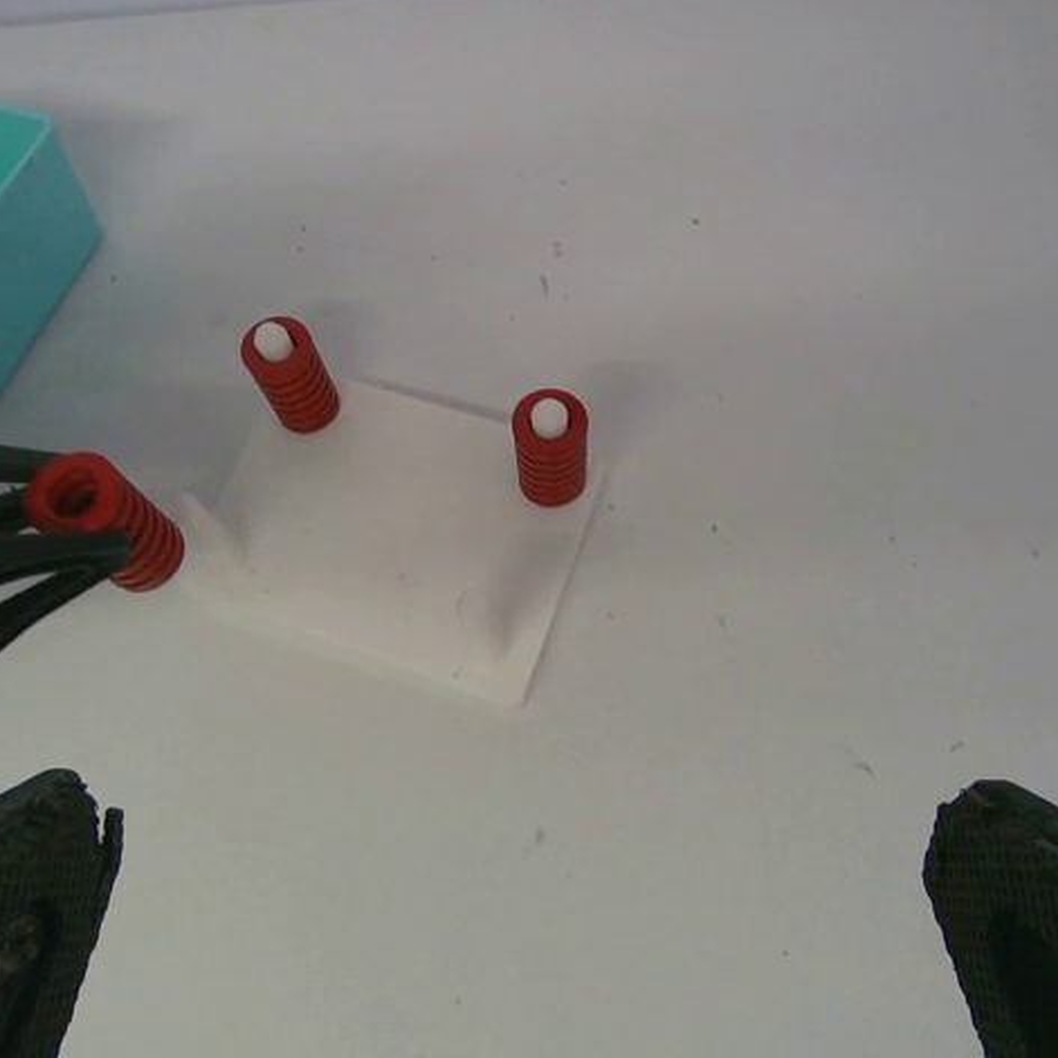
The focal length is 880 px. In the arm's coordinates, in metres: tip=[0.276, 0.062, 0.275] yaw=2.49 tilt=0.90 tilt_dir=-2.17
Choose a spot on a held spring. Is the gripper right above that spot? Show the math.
Held spring: at (106, 522)
Where the gripper would land: (561, 902)
Offset right in the picture ≈ -0.135 m
Offset up in the picture ≈ 0.105 m
Picture right, in the arm's axes = (cos(yaw), sin(yaw)) = (cos(2.49), sin(2.49)) = (-0.795, 0.606)
Picture up, in the arm's axes = (-sin(yaw), cos(yaw)) = (-0.606, -0.795)
Move = offset right × picture right + offset up × picture up = -0.135 × (-0.795, 0.606) + 0.105 × (-0.606, -0.795) = (0.044, -0.165) m
New position = tip + move = (0.276, 0.062) + (0.044, -0.165) = (0.320, -0.103) m
Distance to move = √(0.044² + (-0.165)²) = 0.171 m
Lined up (within 0.02 m)? 0.171 ≥ 0.02, so no
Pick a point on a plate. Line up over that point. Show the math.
Plate: at (403, 544)
Where the gripper would land: (561, 902)
Offset right in the picture ≈ -0.066 m
Offset up in the picture ≈ 0.147 m
Picture right, in the arm's axes = (cos(yaw), sin(yaw)) = (cos(2.49), sin(2.49)) = (-0.795, 0.606)
Picture up, in the arm's axes = (-sin(yaw), cos(yaw)) = (-0.606, -0.795)
Move = offset right × picture right + offset up × picture up = -0.066 × (-0.795, 0.606) + 0.147 × (-0.606, -0.795) = (-0.037, -0.157) m
New position = tip + move = (0.276, 0.062) + (-0.037, -0.157) = (0.239, -0.095) m
Distance to move = √((-0.037)² + (-0.157)²) = 0.161 m
Lined up to begin with (within 0.02 m)? 0.161 ≥ 0.02, so no
